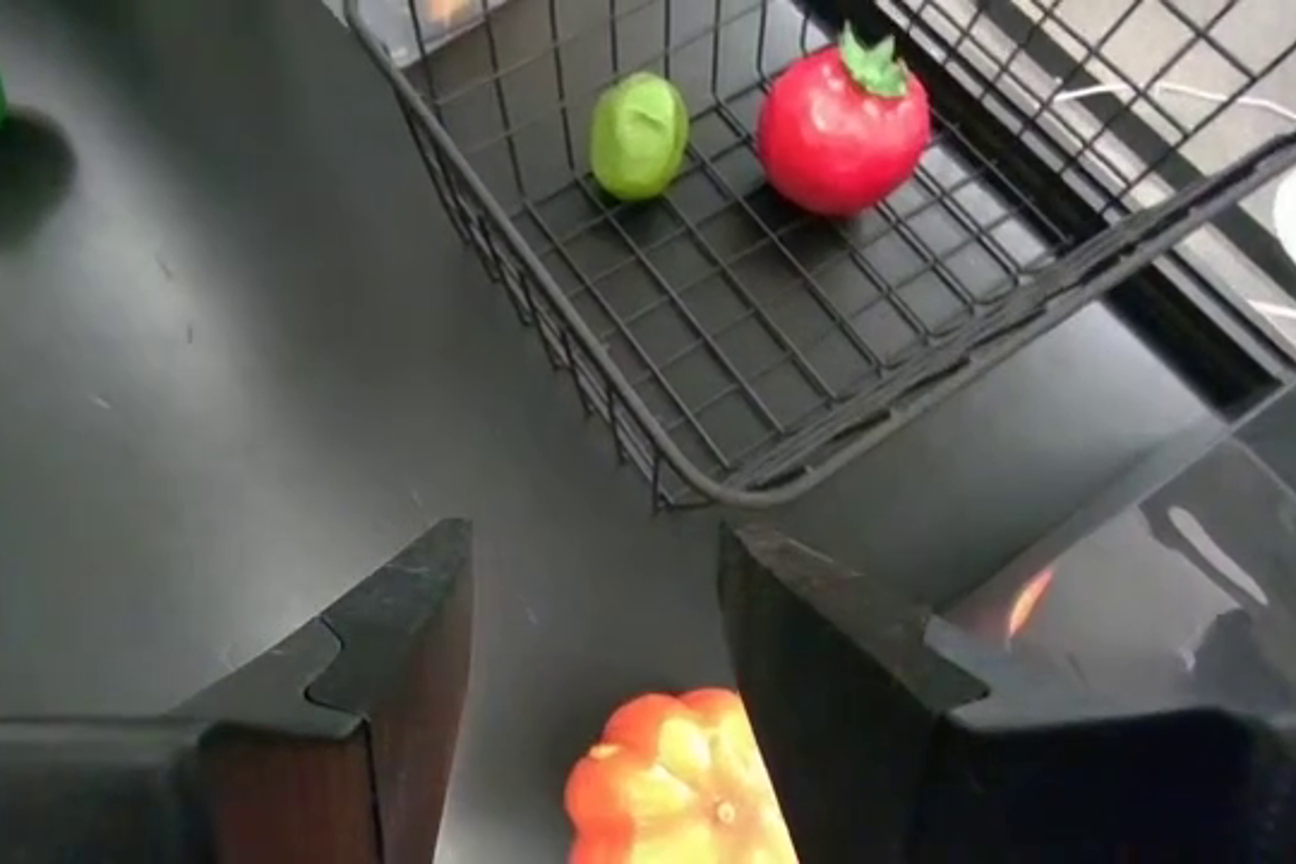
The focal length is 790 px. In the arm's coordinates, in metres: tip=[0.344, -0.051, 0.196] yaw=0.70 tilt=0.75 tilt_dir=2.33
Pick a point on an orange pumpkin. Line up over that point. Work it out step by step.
Orange pumpkin: at (670, 793)
Spot straight below the gripper: (596, 685)
Gap right in the image ≈ 0.019 m
Gap up in the image ≈ -0.035 m
Image right, in the arm's axes = (cos(yaw), sin(yaw)) = (cos(0.70), sin(0.70)) = (0.765, 0.644)
Image up, in the arm's axes = (-sin(yaw), cos(yaw)) = (-0.644, 0.765)
Move = gap right × image right + gap up × image up = 0.019 × (0.765, 0.644) + (-0.035) × (-0.644, 0.765) = (0.037, -0.015) m
New position = tip + move = (0.344, -0.051) + (0.037, -0.015) = (0.381, -0.066) m
Distance to move = √(0.037² + (-0.015)²) = 0.040 m
Already lined up (within 0.02 m)? 0.040 ≥ 0.02, so no
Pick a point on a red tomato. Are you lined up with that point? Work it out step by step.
Red tomato: at (846, 133)
Spot straight below the gripper: (596, 685)
Gap right in the image ≈ 0.102 m
Gap up in the image ≈ 0.205 m
Image right, in the arm's axes = (cos(yaw), sin(yaw)) = (cos(0.70), sin(0.70)) = (0.765, 0.644)
Image up, in the arm's axes = (-sin(yaw), cos(yaw)) = (-0.644, 0.765)
Move = gap right × image right + gap up × image up = 0.102 × (0.765, 0.644) + 0.205 × (-0.644, 0.765) = (-0.054, 0.223) m
New position = tip + move = (0.344, -0.051) + (-0.054, 0.223) = (0.290, 0.172) m
Distance to move = √((-0.054)² + 0.223²) = 0.229 m
Lined up (within 0.02 m)? 0.229 ≥ 0.02, so no
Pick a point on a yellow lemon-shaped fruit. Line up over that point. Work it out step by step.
Yellow lemon-shaped fruit: at (637, 116)
Spot straight below the gripper: (596, 685)
Gap right in the image ≈ 0.020 m
Gap up in the image ≈ 0.221 m
Image right, in the arm's axes = (cos(yaw), sin(yaw)) = (cos(0.70), sin(0.70)) = (0.765, 0.644)
Image up, in the arm's axes = (-sin(yaw), cos(yaw)) = (-0.644, 0.765)
Move = gap right × image right + gap up × image up = 0.020 × (0.765, 0.644) + 0.221 × (-0.644, 0.765) = (-0.127, 0.182) m
New position = tip + move = (0.344, -0.051) + (-0.127, 0.182) = (0.217, 0.131) m
Distance to move = √((-0.127)² + 0.182²) = 0.222 m
Already lined up (within 0.02 m)? 0.222 ≥ 0.02, so no
